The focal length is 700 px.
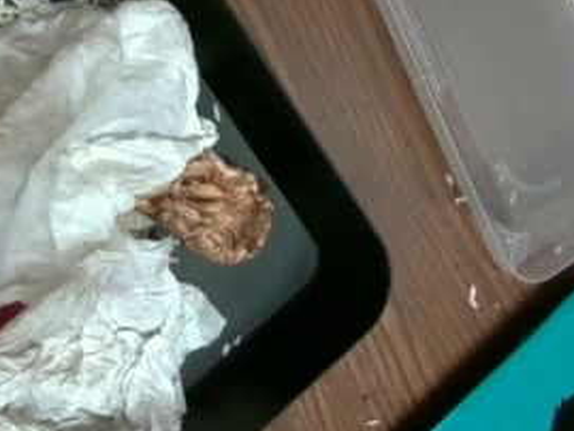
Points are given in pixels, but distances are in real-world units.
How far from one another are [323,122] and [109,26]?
11.6 centimetres

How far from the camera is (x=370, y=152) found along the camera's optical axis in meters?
0.307

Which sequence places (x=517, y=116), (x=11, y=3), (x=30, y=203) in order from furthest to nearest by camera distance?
(x=517, y=116)
(x=11, y=3)
(x=30, y=203)

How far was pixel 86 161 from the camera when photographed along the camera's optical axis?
8.66 inches

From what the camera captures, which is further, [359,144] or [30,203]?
[359,144]

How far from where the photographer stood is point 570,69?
0.734ft

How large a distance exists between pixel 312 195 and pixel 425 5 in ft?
0.297

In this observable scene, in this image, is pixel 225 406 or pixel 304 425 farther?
pixel 304 425

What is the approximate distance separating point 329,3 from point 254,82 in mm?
66

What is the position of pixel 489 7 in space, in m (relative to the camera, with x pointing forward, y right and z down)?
(0.245, 0.070, -0.073)

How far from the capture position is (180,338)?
0.891 feet

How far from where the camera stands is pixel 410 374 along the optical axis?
0.336 m

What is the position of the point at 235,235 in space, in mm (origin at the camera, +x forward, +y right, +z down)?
(256, -20, 7)

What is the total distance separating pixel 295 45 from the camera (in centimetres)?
28.2

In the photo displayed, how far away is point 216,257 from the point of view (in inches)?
10.15

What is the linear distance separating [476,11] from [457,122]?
65mm

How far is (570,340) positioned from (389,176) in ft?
0.469

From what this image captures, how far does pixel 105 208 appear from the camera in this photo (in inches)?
8.90

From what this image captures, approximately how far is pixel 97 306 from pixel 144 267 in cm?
2.2

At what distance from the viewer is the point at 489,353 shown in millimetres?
356

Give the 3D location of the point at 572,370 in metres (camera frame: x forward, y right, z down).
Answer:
(0.379, 0.147, 0.080)

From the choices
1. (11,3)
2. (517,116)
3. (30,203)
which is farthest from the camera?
(517,116)

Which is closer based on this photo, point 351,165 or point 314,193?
point 314,193
